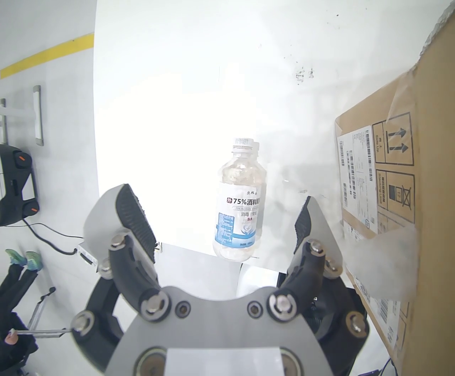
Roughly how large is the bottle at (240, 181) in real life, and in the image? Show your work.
Actual size ≈ 17.6 cm
Endpoints: (233, 260), (245, 138)
Apparent size = sqrt((245 - 233)^2 + (260 - 138)^2) = 123 px
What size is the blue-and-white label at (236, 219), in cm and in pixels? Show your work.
Actual size ≈ 8.8 cm
Endpoints: (234, 247), (240, 185)
Apparent size = sqrt((240 - 234)^2 + (247 - 185)^2) = 62 px
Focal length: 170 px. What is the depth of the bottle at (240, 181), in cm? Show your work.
Distance = focal length * actual size / apparent size = 170 * 17.6 / 123 = 24.3 cm
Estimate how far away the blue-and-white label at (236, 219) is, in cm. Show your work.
Distance = focal length * actual size / apparent size = 170 * 8.8 / 62 = 24.1 cm
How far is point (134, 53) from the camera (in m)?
0.302
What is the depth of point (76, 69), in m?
1.088
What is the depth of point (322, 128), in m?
0.239
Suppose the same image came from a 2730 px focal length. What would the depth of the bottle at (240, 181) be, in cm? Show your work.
Distance = focal length * actual size / apparent size = 2730 * 17.6 / 123 = 390.6 cm
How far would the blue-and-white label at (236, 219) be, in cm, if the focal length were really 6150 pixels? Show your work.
Distance = focal length * actual size / apparent size = 6150 * 8.8 / 62 = 872.9 cm
